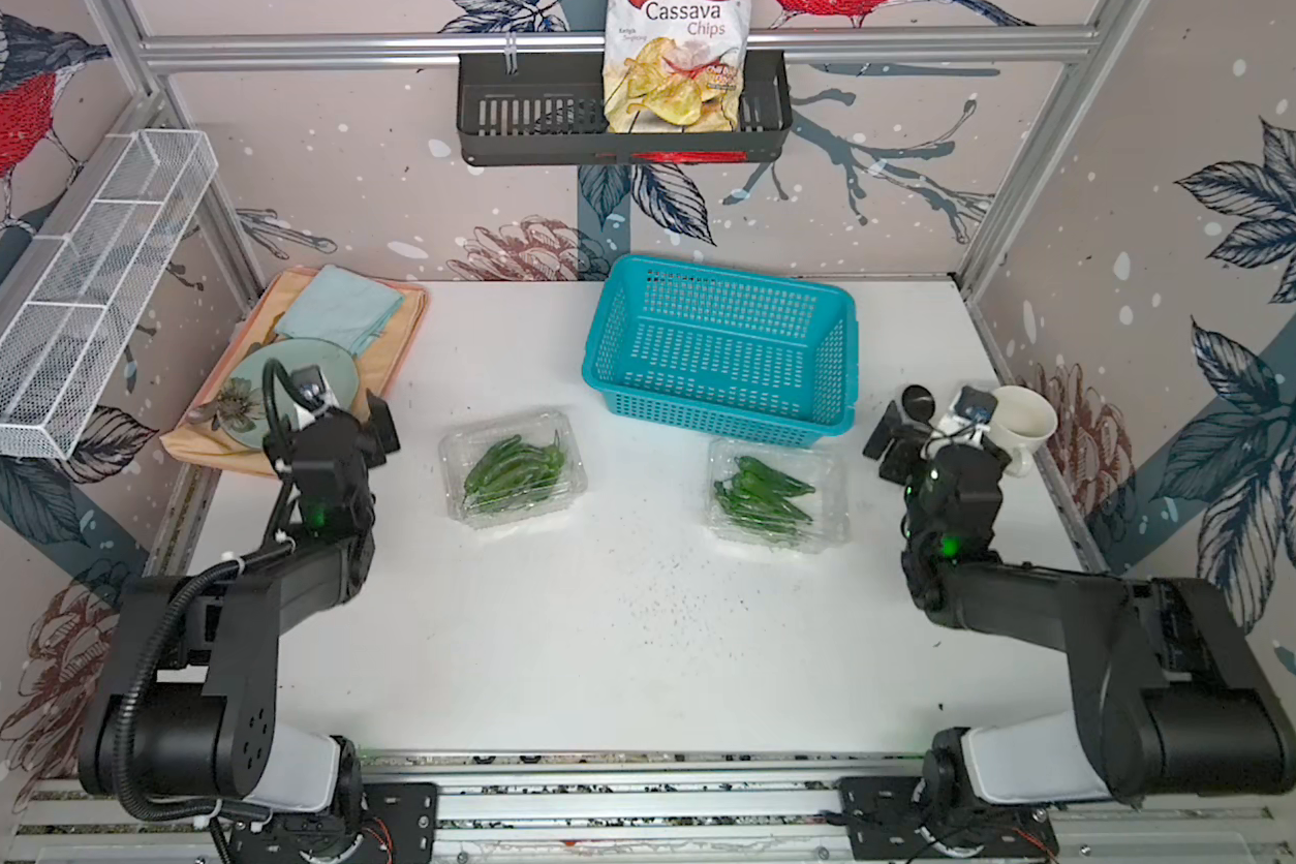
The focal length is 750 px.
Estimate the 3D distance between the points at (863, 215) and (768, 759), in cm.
79.3
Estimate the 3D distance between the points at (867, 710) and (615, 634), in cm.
28.3
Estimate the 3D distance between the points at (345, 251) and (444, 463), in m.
0.46
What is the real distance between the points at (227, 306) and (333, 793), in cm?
82.5
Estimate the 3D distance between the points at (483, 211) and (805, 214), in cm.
50.6
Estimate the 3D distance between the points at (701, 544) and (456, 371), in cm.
41.0
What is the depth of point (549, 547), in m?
0.94
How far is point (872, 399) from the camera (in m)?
1.08
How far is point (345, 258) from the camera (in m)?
1.23
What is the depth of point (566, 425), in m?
0.97
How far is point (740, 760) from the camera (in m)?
0.81
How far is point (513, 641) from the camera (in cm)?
86.9
